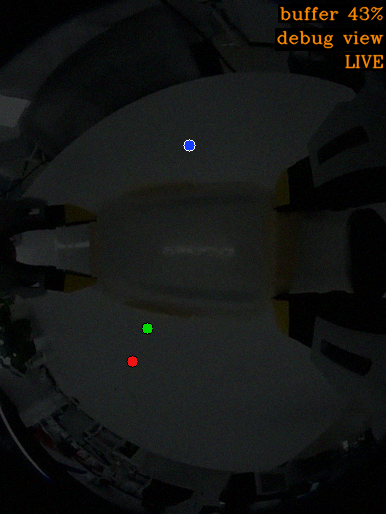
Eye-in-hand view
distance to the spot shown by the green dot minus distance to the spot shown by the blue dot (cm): 4
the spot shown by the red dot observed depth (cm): 24
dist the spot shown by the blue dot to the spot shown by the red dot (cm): 34
